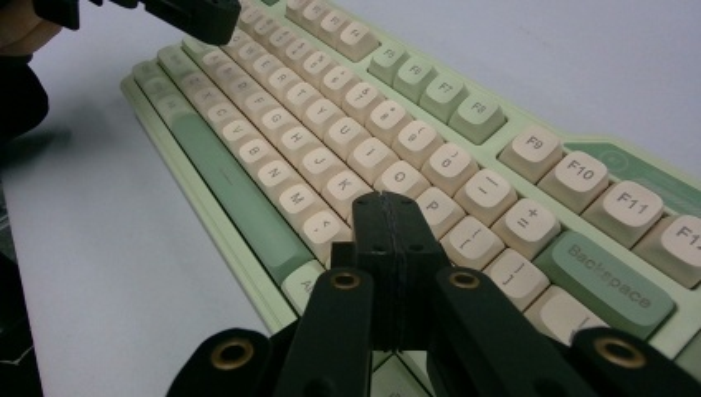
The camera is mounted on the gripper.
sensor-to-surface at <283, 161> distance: 17.0 centimeters
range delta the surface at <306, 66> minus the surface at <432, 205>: 5.6 centimeters
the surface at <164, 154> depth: 19.4 centimeters
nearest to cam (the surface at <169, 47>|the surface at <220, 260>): the surface at <220, 260>
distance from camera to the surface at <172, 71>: 22.3 centimeters
